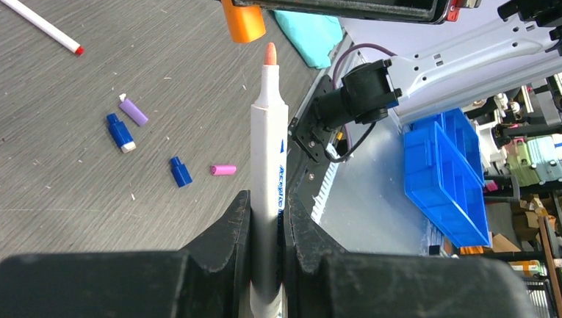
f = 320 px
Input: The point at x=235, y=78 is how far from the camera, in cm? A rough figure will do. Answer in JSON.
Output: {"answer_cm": 46}
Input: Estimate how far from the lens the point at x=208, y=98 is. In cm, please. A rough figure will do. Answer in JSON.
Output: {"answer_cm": 41}
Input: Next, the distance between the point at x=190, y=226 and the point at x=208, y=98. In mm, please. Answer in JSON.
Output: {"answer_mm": 168}
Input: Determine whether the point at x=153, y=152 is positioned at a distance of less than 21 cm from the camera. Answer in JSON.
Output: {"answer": false}
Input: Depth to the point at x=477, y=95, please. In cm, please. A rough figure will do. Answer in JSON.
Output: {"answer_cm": 75}
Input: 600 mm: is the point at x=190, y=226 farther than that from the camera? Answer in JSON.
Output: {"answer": false}
